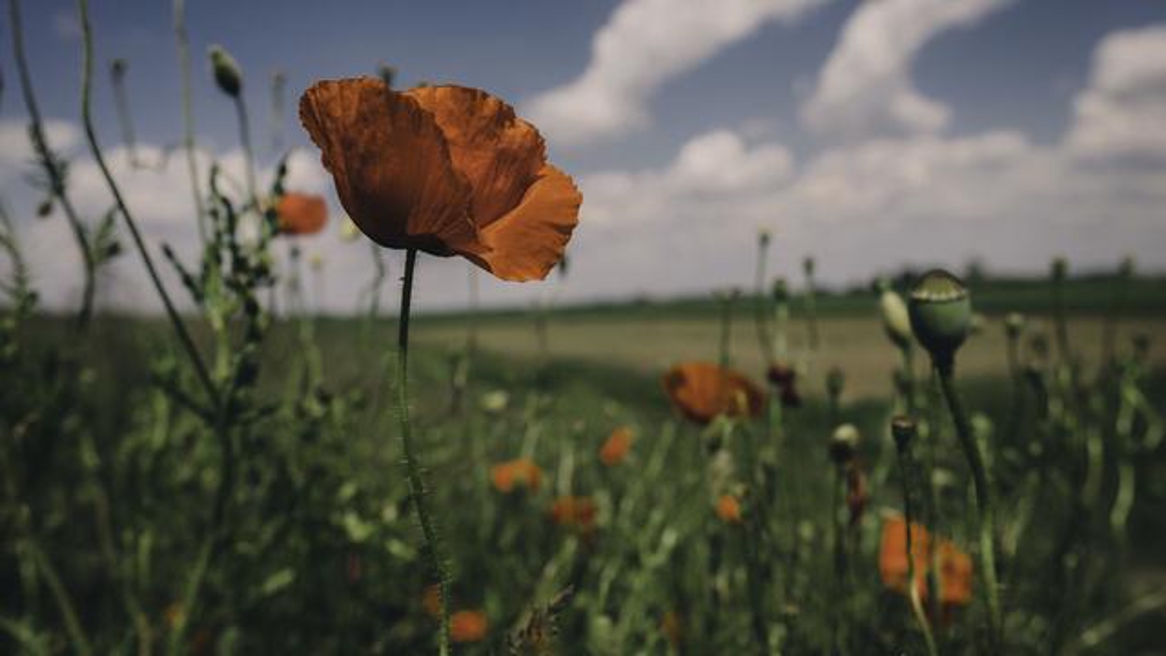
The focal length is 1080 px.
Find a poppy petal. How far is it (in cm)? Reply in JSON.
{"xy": [388, 164], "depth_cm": 24.5}
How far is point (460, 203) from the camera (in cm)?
25.3
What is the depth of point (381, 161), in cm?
24.6
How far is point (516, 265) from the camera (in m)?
0.26
